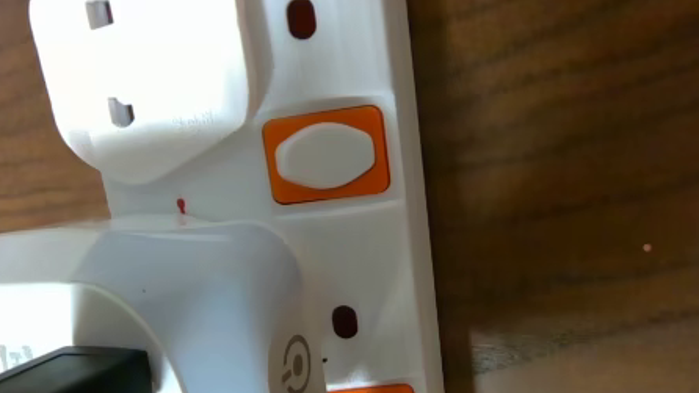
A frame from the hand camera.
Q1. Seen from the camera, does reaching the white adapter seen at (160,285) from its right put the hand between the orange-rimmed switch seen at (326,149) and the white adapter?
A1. yes

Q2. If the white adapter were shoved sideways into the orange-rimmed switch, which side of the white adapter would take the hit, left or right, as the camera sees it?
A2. right

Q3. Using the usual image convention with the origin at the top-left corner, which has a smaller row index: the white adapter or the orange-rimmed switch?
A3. the orange-rimmed switch

